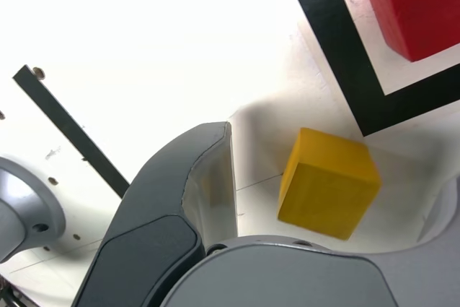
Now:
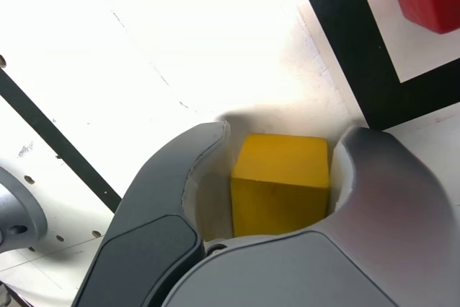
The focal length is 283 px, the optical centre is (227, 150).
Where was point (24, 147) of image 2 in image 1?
[51, 151]
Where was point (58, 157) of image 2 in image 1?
[83, 159]
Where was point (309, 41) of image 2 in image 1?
[312, 61]
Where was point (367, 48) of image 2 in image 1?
[358, 68]
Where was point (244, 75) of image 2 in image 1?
[257, 88]
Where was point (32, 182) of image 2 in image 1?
[56, 183]
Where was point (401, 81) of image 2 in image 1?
[385, 94]
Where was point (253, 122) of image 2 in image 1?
[264, 127]
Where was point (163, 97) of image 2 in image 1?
[186, 106]
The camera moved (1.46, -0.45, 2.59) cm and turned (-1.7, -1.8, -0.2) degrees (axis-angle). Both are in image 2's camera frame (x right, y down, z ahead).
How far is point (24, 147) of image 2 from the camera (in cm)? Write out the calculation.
Match in image 1: (51, 151)
Lens distortion: small
With the camera's turn undone = (51, 151) rotated by (1.7, 1.8, 0.2) degrees = (63, 142)
Shift in x = 63 - 24 = 39 px
Pixels from centre = 63 - 227 = -164 px
Depth = (focal length · move right - pixels from centre · move ahead) / shift = (283 · 1.46 - (-164) · 2.59) / 39 = (413.18 - (-424.76)) / 39 = 837.94 / 39 = 21.5 cm
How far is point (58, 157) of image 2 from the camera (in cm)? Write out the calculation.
Match in image 1: (83, 159)
Lens distortion: small
With the camera's turn undone = (83, 159) rotated by (1.7, 1.8, 0.2) degrees = (94, 150)
Shift in x = 94 - 58 = 36 px
Pixels from centre = 94 - 227 = -133 px
Depth = (focal length · move right - pixels from centre · move ahead) / shift = (283 · 1.46 - (-133) · 2.59) / 36 = (413.18 - (-344.47)) / 36 = 757.65 / 36 = 21.0 cm
